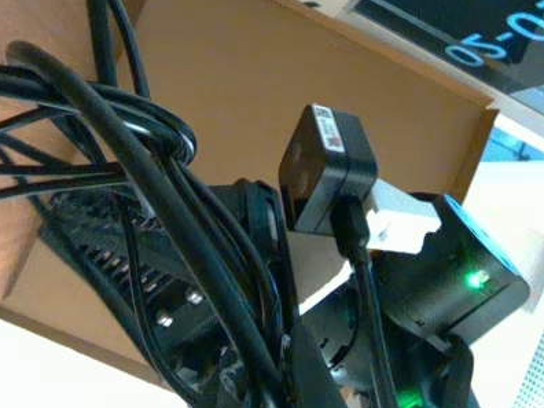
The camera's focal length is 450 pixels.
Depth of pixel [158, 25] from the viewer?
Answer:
89.4 centimetres.
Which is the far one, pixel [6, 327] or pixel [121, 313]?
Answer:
Pixel [6, 327].
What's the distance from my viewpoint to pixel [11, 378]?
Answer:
234.5 centimetres.
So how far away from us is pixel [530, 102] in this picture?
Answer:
102.1 centimetres.
